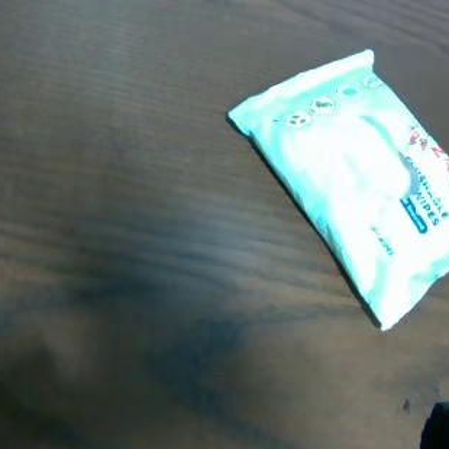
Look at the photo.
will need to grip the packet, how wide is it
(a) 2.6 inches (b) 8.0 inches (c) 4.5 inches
a
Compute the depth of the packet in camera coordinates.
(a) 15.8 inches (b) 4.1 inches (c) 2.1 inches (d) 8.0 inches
d
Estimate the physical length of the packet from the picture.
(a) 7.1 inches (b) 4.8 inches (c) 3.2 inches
b
